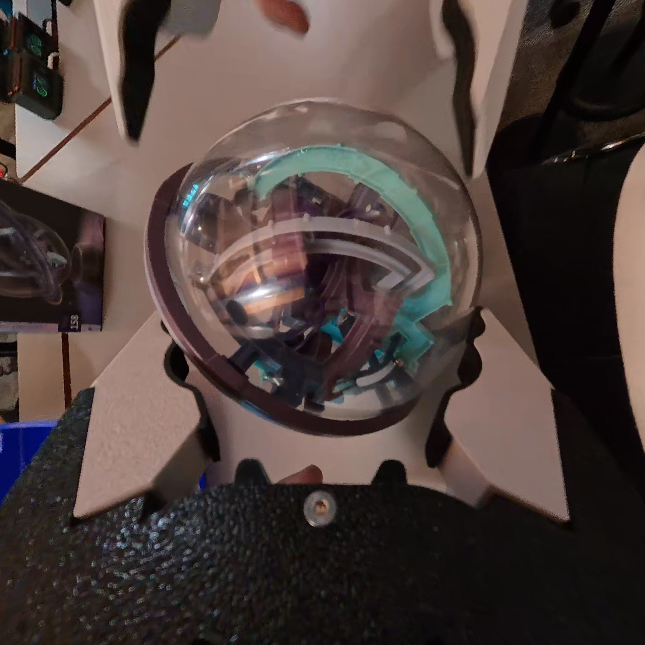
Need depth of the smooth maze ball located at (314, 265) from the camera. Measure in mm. 92 mm.
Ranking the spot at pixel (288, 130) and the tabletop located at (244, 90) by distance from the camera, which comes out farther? The tabletop located at (244, 90).
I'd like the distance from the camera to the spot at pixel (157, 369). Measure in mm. 86 mm.
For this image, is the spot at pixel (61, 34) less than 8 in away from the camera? No.
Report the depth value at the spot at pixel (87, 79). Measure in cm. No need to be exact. 44 cm.
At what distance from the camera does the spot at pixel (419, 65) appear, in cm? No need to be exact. 22 cm.
